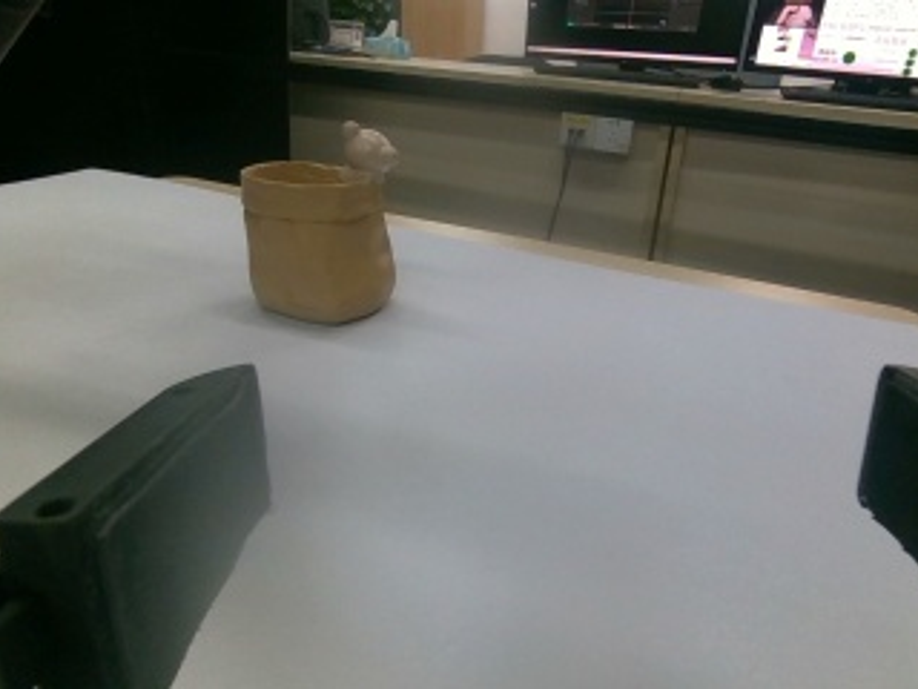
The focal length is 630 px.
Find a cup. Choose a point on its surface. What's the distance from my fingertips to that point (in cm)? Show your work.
Where the fingertips would meet: pixel (556, 380), depth ~ 11.2 cm
Cup: pixel (319, 239), depth ~ 32.9 cm
Forward = object depth - fingertip depth = 32.9 - 11.2 = 21.7 cm
Right of the fingertips ~ -10.8 cm
Down from the fingertips ~ -6.1 cm
Distance = sqrt(forward**2 + right**2 + down**2) = sqrt(21.7**2 + (-10.8)**2 + (-6.1)**2) = 25.0 cm
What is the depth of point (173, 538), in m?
0.065
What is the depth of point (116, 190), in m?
0.574
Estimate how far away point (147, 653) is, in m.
0.062
